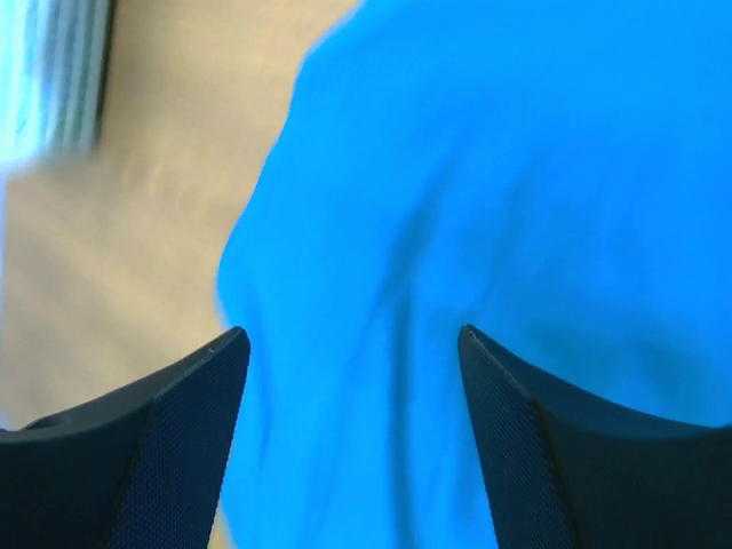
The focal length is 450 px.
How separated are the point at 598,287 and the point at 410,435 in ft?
0.403

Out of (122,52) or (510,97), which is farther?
(122,52)

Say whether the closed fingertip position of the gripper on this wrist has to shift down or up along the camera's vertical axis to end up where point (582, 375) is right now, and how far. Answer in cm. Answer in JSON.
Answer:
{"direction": "down", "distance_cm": 2.2}

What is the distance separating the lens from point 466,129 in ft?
0.665

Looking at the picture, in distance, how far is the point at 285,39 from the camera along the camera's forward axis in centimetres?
25.3

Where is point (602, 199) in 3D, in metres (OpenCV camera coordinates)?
(0.093, -0.031, 0.177)

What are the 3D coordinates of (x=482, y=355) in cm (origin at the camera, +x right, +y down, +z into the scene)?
(3.0, 2.1, 12.1)

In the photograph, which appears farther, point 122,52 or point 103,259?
point 103,259

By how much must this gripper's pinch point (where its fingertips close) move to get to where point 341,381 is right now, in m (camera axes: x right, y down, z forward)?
(-0.010, 0.041, 0.112)

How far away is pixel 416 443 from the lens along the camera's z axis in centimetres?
23.9

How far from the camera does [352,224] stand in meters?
0.242

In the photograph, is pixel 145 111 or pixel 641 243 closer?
pixel 641 243

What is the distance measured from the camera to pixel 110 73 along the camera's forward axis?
1.139ft

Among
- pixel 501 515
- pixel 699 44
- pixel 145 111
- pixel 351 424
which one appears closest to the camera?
pixel 501 515

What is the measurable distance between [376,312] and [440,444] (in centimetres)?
7.6

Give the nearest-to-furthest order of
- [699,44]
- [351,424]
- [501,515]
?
[501,515] → [699,44] → [351,424]

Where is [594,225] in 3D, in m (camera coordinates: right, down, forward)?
(0.091, -0.021, 0.180)

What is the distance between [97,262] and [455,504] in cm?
35.1

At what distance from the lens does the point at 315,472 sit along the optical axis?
28.1cm

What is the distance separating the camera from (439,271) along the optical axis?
0.219 meters

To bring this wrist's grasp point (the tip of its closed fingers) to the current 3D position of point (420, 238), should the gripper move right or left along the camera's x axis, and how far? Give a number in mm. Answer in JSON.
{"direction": "right", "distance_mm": 31}

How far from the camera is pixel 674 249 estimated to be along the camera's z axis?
167mm

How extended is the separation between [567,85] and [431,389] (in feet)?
0.498

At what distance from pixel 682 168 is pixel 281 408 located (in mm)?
247

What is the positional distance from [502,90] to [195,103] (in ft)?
0.683

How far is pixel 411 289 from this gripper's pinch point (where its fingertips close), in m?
0.085

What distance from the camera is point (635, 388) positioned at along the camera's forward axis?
18.0 cm
